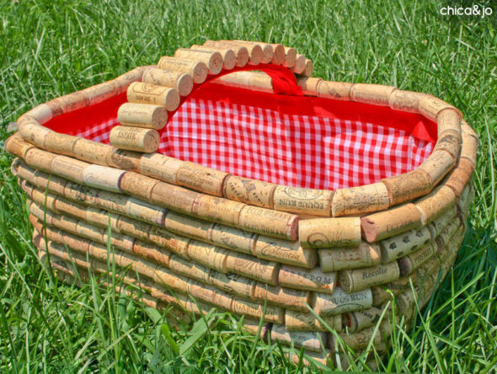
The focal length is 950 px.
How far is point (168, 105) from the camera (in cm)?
74.0
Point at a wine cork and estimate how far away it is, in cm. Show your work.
Pixel: (350, 257)
Edge pixels: (319, 261), (379, 253)
Apparent size = √((379 − 319)² + (261 − 253)²) = 61 px
True size ≈ 4.2 cm
Depth = focal length × true size / apparent size = 950 × 4.2 / 61 = 65.4 cm
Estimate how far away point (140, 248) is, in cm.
76.1
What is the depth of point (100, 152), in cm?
76.0
